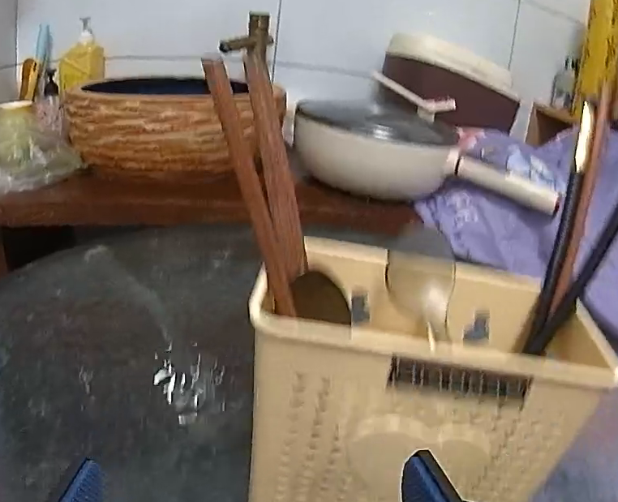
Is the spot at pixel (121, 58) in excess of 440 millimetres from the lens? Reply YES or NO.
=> YES
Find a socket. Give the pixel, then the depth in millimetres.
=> socket not visible
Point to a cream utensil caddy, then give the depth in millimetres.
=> (427, 423), 172 millimetres
